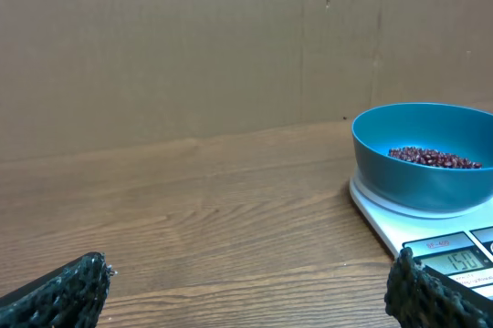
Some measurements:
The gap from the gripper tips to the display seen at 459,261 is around 0.266 m.
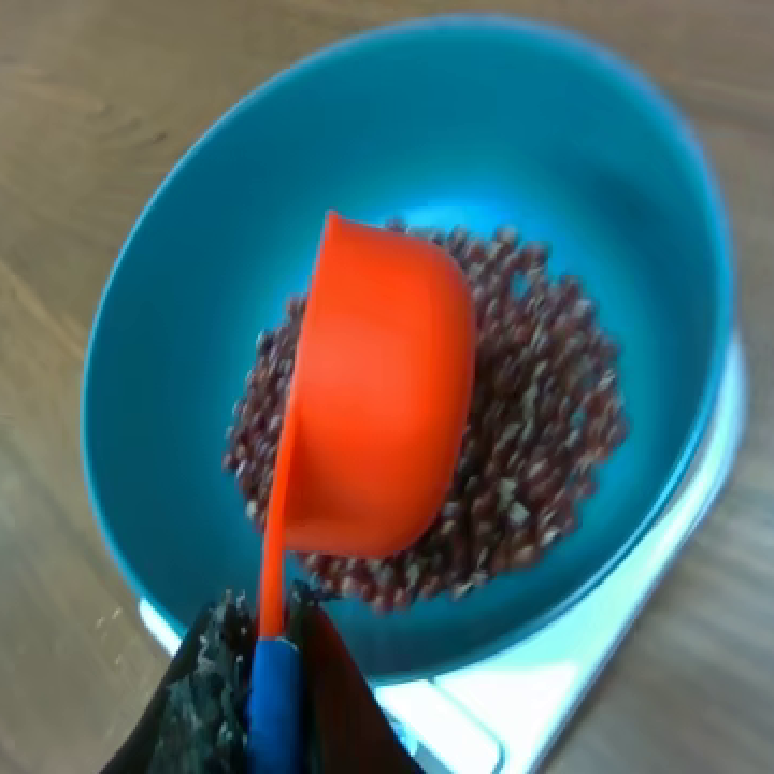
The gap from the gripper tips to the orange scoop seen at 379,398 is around 0.043 m.
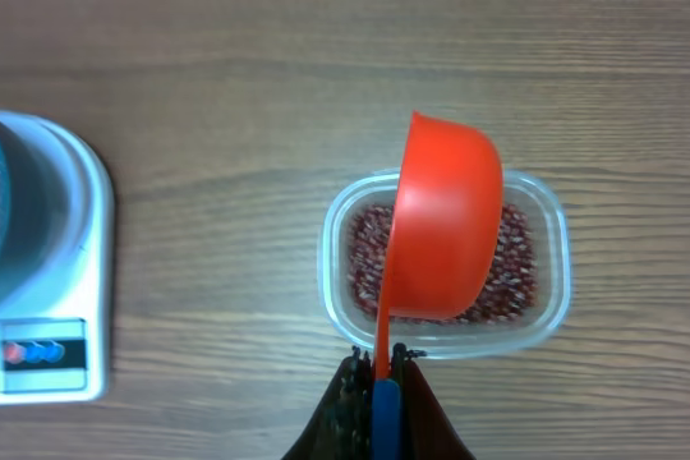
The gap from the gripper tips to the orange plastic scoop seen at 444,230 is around 0.038 m.
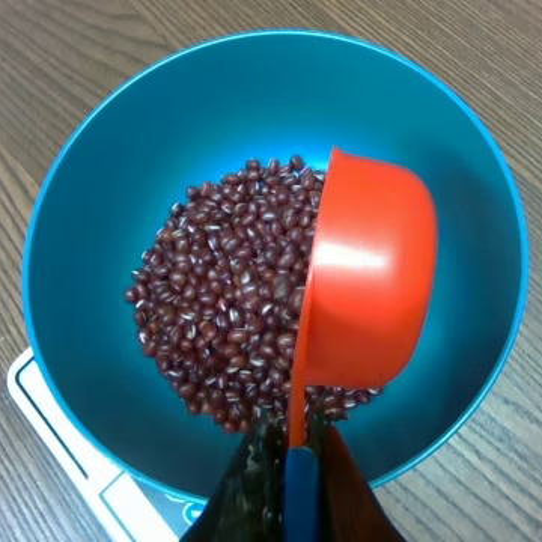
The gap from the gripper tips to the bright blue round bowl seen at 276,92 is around 0.157 m.
